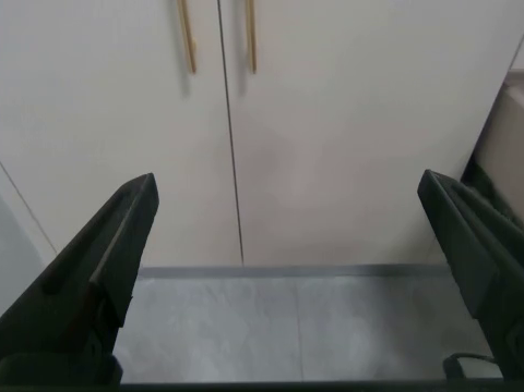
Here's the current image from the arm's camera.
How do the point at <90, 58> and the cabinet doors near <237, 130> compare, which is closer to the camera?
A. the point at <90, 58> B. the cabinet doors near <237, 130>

A.

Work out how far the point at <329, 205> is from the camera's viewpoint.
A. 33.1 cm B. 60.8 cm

B.

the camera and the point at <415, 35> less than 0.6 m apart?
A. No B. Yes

B.

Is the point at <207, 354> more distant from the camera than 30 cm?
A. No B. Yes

B.

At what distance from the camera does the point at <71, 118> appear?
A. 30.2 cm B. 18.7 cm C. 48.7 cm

C.

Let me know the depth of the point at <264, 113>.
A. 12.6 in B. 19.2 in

B.

